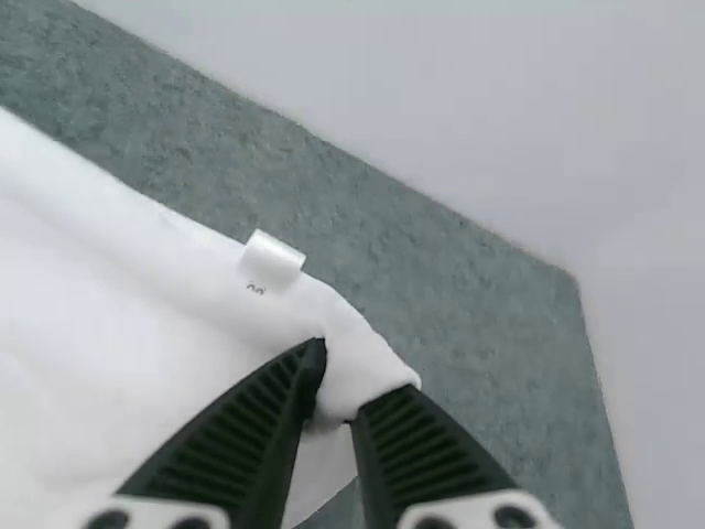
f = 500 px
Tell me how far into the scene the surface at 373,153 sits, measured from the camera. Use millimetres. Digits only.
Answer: 509
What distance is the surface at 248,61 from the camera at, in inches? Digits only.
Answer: 17.2
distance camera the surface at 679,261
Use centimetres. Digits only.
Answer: 52.0
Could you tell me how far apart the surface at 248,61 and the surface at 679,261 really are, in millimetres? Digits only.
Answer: 471
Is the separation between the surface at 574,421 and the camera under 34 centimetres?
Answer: Nope.
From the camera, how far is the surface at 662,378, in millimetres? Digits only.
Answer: 489
